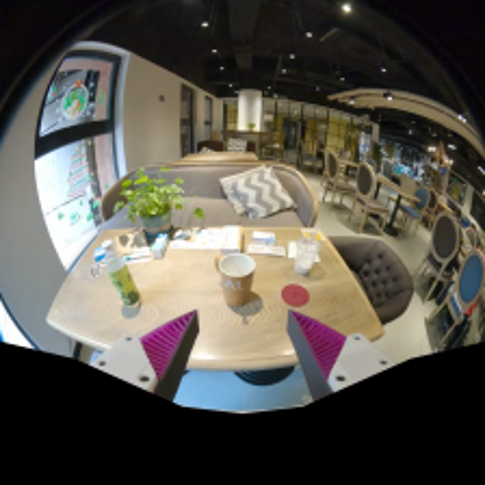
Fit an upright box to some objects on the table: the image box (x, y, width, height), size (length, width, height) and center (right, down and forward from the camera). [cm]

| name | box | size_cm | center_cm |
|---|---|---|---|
| brown paper cup | [217, 253, 38, 52] | [10.0, 8.7, 12.9] | [-2.0, 10.8, 50.9] |

